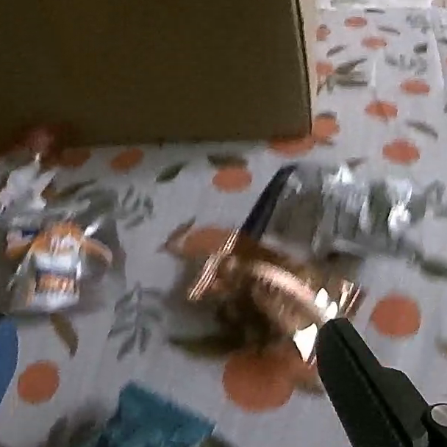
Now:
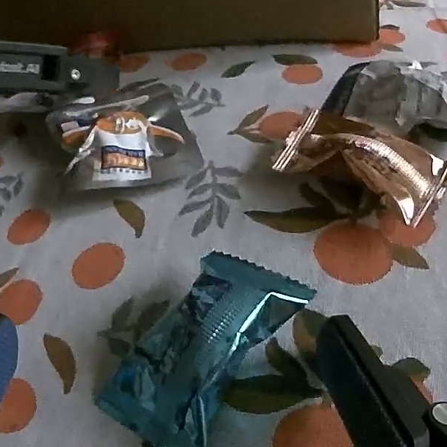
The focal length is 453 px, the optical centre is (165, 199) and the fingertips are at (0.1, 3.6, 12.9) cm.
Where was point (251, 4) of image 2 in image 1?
[185, 105]
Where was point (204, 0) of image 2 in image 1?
[140, 101]
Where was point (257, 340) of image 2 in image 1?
out of view
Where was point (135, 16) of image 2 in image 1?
[77, 109]
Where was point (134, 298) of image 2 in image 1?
[67, 416]
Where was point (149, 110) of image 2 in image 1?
[87, 220]
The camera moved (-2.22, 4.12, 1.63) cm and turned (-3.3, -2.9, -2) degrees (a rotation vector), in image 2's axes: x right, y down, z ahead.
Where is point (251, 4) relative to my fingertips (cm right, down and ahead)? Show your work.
In image 1: (185, 105)
Lens distortion: too large to triangulate
Depth by eye ≈ 23.1 cm
Right of the camera ≈ 4.7 cm
Down from the camera ≈ -10.7 cm
Offset = (right, down, depth) - fingertips = (4.7, -10.7, 23.1) - (0.1, 3.6, 12.9) = (4.6, -14.3, 10.2) cm
Between the fingers? no
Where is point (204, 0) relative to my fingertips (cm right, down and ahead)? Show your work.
In image 1: (140, 101)
Lens distortion: too large to triangulate
Depth by eye ≈ 23.9 cm
Right of the camera ≈ 2.2 cm
Down from the camera ≈ -11.3 cm
Offset = (right, down, depth) - fingertips = (2.2, -11.3, 23.9) - (0.1, 3.6, 12.9) = (2.1, -14.9, 11.0) cm
Between the fingers? no
